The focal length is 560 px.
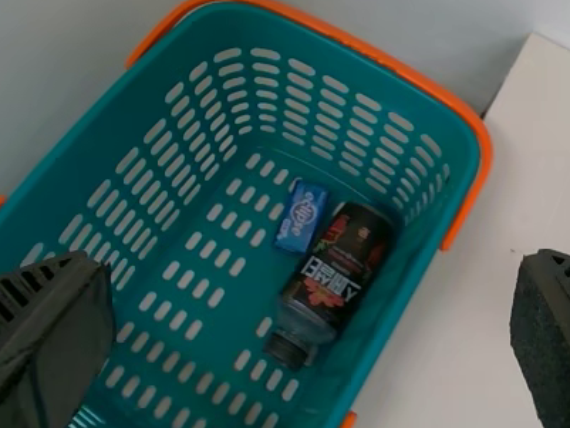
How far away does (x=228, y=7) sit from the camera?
452 mm

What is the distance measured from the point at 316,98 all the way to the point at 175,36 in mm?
147

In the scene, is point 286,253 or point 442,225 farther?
point 286,253

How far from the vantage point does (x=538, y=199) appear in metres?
0.448

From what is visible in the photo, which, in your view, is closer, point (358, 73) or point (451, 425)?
point (451, 425)

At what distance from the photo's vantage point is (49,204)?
405 millimetres

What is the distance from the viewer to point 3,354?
8.7cm

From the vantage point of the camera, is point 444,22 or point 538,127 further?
point 444,22

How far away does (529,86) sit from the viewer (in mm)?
489

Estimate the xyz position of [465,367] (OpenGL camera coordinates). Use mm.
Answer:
(134, -114, -399)

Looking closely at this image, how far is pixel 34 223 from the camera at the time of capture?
1.318 ft

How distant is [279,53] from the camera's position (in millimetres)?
495

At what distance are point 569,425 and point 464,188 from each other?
31.6 centimetres

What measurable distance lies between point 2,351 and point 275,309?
473 millimetres

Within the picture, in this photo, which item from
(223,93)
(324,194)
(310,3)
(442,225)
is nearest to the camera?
(442,225)

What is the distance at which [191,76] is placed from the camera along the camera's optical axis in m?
0.473

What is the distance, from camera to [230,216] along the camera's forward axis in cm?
59.3

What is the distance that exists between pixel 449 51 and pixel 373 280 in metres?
0.269

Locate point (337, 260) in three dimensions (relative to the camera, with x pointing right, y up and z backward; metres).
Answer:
(0.049, -0.043, -0.502)

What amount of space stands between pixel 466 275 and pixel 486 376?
0.078 metres

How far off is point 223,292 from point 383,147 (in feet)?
0.697

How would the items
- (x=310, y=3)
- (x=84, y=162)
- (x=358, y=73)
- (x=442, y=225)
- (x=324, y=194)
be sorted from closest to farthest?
(x=442, y=225) → (x=84, y=162) → (x=358, y=73) → (x=324, y=194) → (x=310, y=3)

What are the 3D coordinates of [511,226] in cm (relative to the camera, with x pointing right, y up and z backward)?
(18.7, -1.1, -44.0)
